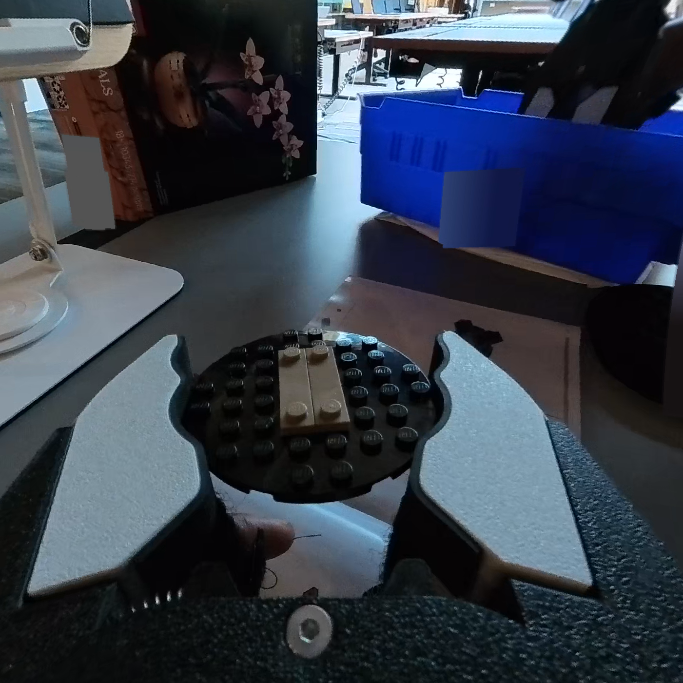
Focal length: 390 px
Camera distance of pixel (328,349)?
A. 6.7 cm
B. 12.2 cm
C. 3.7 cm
B.
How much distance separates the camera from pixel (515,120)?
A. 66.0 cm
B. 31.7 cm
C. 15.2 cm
B.
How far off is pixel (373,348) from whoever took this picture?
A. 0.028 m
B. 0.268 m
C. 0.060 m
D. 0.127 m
D.
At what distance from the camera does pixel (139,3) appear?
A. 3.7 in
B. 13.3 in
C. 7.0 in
B.
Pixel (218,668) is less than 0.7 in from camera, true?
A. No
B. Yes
A.
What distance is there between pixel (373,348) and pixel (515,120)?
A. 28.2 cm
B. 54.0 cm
A.
